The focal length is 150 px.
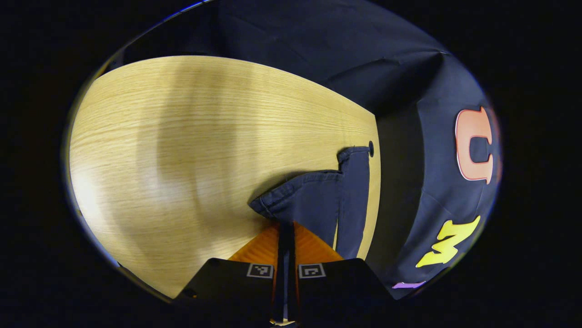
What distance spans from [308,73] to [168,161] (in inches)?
23.63

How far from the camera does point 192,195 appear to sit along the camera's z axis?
0.098 metres

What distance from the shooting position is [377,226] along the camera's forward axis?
51.8cm

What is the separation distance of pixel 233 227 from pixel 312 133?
0.167 m

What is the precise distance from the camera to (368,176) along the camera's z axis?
0.357 meters

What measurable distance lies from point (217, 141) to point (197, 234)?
9.7 cm

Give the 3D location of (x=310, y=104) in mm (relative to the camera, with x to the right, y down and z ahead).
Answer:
(30, -105, 199)

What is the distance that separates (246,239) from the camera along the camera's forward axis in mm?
130

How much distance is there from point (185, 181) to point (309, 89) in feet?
0.710

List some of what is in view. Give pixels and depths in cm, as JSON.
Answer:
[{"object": "cuff", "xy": [309, 195], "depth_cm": 17.5}, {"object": "bench", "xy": [182, 136], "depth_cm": 9.2}]

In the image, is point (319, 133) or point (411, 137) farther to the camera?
point (411, 137)

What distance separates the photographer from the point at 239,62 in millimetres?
119

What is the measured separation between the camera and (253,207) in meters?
0.135

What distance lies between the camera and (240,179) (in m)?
0.130

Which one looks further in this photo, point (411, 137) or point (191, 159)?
point (411, 137)

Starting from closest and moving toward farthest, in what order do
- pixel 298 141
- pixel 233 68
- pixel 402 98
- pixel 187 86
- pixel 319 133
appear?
pixel 187 86, pixel 233 68, pixel 298 141, pixel 319 133, pixel 402 98

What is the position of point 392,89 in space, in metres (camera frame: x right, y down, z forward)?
(0.383, -0.328, 0.370)

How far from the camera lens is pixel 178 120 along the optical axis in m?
0.087
